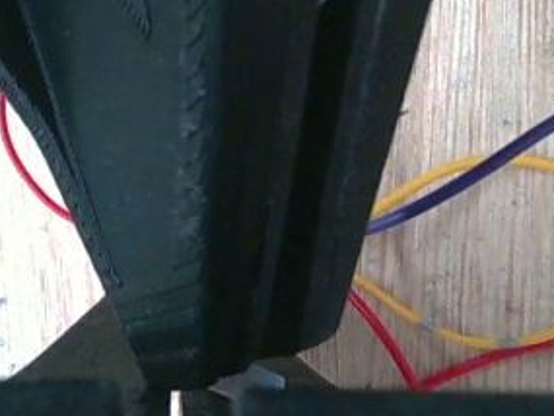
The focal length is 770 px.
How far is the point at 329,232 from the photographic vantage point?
0.225ft

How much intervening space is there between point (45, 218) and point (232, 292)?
123mm

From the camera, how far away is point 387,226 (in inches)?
5.84

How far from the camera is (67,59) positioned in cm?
6.9

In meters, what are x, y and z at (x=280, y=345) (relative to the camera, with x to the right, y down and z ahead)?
(0.000, 0.014, 0.077)

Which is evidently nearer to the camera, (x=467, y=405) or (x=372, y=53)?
(x=467, y=405)

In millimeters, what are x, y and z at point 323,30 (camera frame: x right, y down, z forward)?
(4, -14, 60)

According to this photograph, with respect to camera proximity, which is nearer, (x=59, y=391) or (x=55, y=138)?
(x=59, y=391)

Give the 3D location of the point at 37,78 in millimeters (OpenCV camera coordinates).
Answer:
(-24, -13, 75)

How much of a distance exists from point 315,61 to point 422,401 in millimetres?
34

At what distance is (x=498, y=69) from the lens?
14.2cm

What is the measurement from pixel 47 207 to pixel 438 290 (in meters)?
0.09

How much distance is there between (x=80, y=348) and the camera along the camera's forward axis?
88 mm

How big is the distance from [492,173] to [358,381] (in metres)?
0.05

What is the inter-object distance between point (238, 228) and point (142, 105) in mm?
13

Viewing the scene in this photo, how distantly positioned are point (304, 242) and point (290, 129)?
13 millimetres

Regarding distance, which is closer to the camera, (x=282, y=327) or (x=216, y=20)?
(x=216, y=20)

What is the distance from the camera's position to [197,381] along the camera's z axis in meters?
0.08

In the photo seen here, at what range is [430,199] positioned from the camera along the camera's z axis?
14.5 cm

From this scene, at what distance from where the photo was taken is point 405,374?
14.5 cm

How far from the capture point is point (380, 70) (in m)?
0.06
